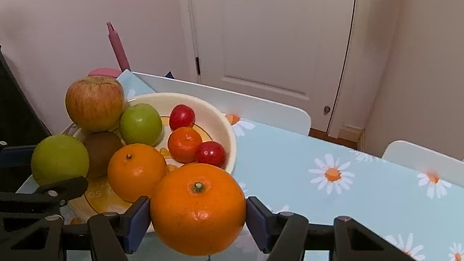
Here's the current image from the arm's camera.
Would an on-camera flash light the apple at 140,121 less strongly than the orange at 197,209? yes
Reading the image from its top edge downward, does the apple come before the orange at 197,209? yes
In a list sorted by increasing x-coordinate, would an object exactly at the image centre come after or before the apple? after
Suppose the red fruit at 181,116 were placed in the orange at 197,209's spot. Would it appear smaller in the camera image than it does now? no
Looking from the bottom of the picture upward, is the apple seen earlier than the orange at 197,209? no
